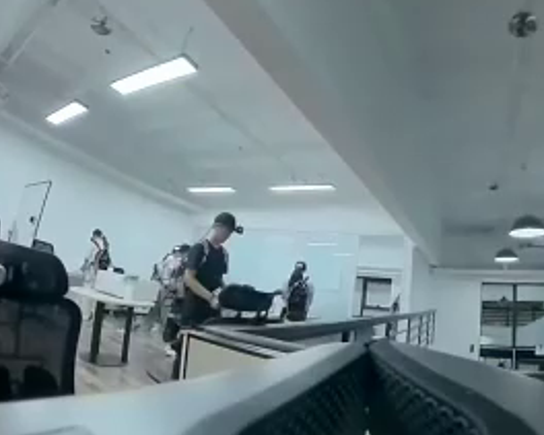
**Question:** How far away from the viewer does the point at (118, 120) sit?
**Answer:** around 17.0 feet

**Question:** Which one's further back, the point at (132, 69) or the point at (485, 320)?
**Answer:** the point at (485, 320)

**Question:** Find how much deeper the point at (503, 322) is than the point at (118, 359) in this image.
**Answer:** around 4.2 feet

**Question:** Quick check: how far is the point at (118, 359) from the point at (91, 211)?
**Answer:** around 9.1 feet

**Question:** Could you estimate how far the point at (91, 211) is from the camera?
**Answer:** around 17.9 feet

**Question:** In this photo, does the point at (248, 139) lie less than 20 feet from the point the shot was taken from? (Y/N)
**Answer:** Y

